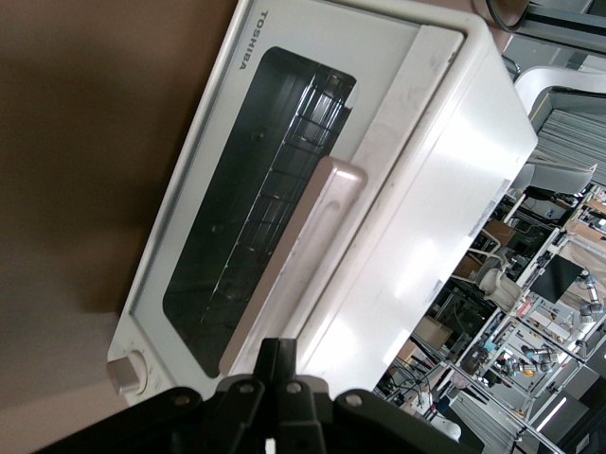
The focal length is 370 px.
Question: Between the long silver bar handle at <303, 246> and the round knob at <128, 372>, which is further from where the shot was taken?
Answer: the round knob

Question: For this image, is the surface at <194, 155> less than 50 centimetres away from the camera?
Answer: yes

Question: Based on this photo, what's the distance between the surface at <212, 80> and the surface at <89, 37>?
Answer: 8.1 centimetres

